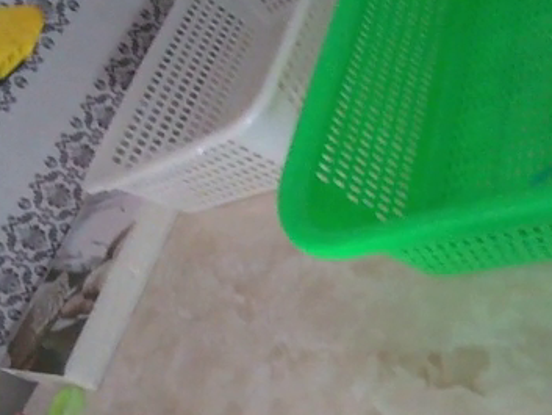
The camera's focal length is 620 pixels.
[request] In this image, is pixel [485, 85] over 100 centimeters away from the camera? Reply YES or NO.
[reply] NO
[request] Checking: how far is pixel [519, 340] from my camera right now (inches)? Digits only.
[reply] 12.0
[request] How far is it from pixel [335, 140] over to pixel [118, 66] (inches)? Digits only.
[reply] 20.6
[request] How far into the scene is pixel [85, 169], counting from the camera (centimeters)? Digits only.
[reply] 79.8
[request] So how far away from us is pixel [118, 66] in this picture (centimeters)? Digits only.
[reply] 82.8
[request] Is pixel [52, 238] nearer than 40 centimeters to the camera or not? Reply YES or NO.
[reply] NO
